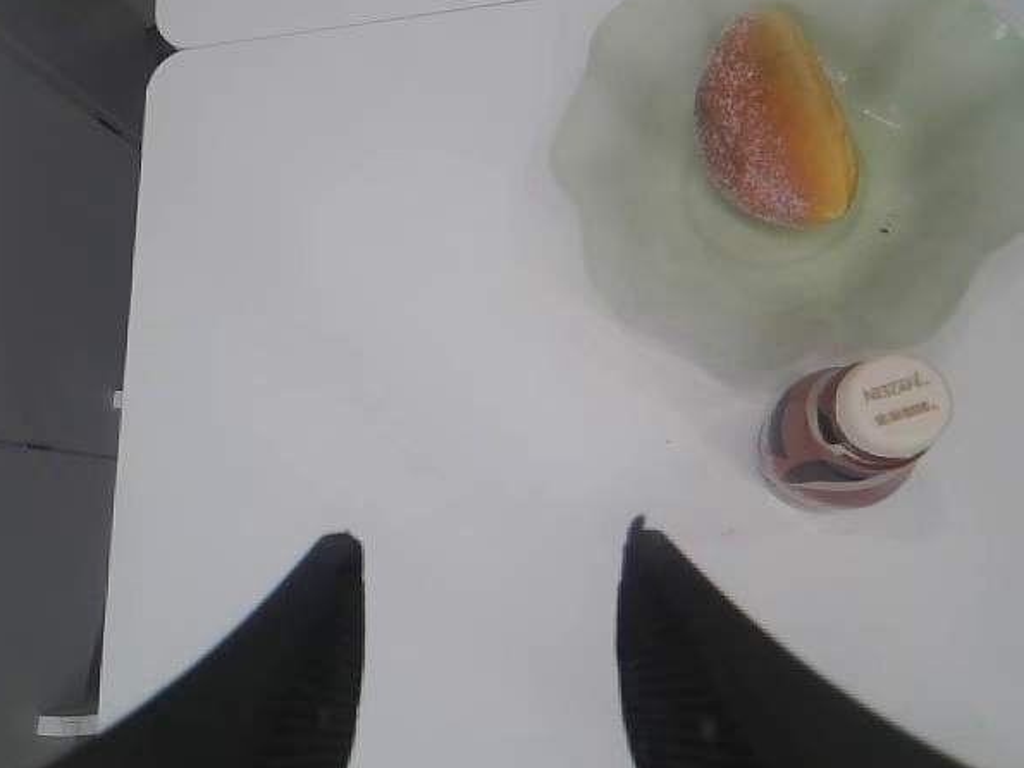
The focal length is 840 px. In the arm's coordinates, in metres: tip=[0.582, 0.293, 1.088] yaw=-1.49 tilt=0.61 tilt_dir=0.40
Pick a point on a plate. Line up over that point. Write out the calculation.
Plate: pixel (923, 62)
Where the gripper would land: (618, 564)
Gap right in the image ≈ 0.154 m
Gap up in the image ≈ 0.239 m
Image right, in the arm's axes = (cos(yaw), sin(yaw)) = (cos(-1.49), sin(-1.49)) = (0.081, -0.997)
Image up, in the arm's axes = (-sin(yaw), cos(yaw)) = (0.997, 0.081)
Move = gap right · image right + gap up · image up = 0.154 · (0.081, -0.997) + 0.239 · (0.997, 0.081) = (0.251, -0.134) m
Target = tip + move = (0.582, 0.293) + (0.251, -0.134) = (0.833, 0.159) m
Length of the move = √(0.251² + (-0.134)²) = 0.285 m
Lined up to begin with (within 0.02 m)? 0.285 ≥ 0.02, so no
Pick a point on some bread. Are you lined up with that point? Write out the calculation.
Bread: pixel (770, 117)
Where the gripper would land: (618, 564)
Gap right in the image ≈ 0.079 m
Gap up in the image ≈ 0.203 m
Image right, in the arm's axes = (cos(yaw), sin(yaw)) = (cos(-1.49), sin(-1.49)) = (0.081, -0.997)
Image up, in the arm's axes = (-sin(yaw), cos(yaw)) = (0.997, 0.081)
Move = gap right · image right + gap up · image up = 0.079 · (0.081, -0.997) + 0.203 · (0.997, 0.081) = (0.209, -0.062) m
Target = tip + move = (0.582, 0.293) + (0.209, -0.062) = (0.791, 0.231) m
Length of the move = √(0.209² + (-0.062)²) = 0.218 m
Lined up (within 0.02 m)? 0.218 ≥ 0.02, so no
